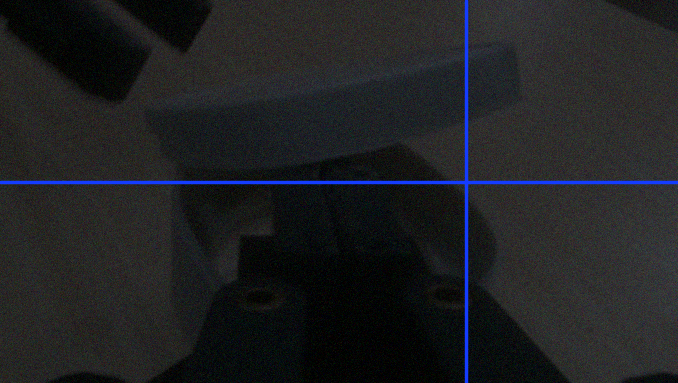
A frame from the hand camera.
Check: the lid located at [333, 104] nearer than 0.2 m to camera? yes
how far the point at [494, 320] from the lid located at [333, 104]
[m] The distance is about 0.046 m.
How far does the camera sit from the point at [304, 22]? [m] 0.440 m or so.
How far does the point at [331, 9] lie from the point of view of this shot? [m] I'd say 0.463 m.
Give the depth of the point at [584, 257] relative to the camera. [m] Looks like 0.300 m.
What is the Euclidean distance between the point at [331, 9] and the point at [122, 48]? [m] I get 0.333 m.
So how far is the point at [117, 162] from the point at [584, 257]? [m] They're about 0.242 m apart.
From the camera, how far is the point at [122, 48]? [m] 0.153 m.
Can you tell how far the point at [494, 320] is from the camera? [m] It's roughly 0.071 m from the lens.
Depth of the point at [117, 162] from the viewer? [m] Looks like 0.293 m.
